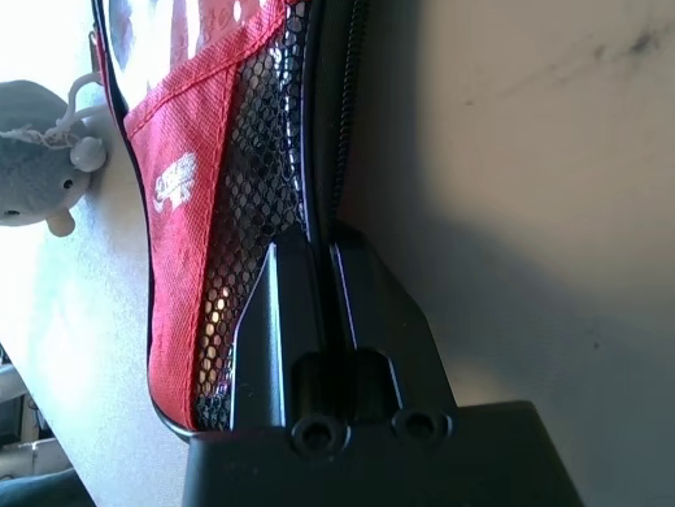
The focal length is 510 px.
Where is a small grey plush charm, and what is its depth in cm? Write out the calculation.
Pixel: (18, 154)
Endpoints: (18, 81), (26, 224)
Span in the image = sqrt((26 - 18)**2 + (224 - 81)**2) = 143 px
Physical span ~ 7.6 cm
Distance = focal length * physical span / span in the image = 510 * 7.6 / 143 = 27.1 cm
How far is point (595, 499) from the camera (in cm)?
10.5
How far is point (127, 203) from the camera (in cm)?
27.2
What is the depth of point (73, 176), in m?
0.280
